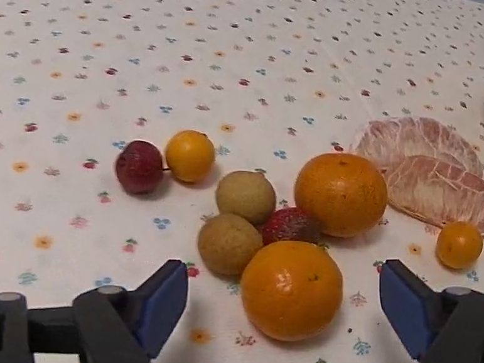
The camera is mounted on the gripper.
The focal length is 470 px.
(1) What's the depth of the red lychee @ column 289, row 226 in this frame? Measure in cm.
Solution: 19.6 cm
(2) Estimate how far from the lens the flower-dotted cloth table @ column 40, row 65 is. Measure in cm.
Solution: 27.6 cm
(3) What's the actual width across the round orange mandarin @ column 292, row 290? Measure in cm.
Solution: 3.8 cm
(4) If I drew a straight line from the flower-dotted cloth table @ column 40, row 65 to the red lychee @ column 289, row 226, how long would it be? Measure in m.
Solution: 0.205 m
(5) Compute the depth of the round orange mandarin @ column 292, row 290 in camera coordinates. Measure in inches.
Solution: 6.4 in
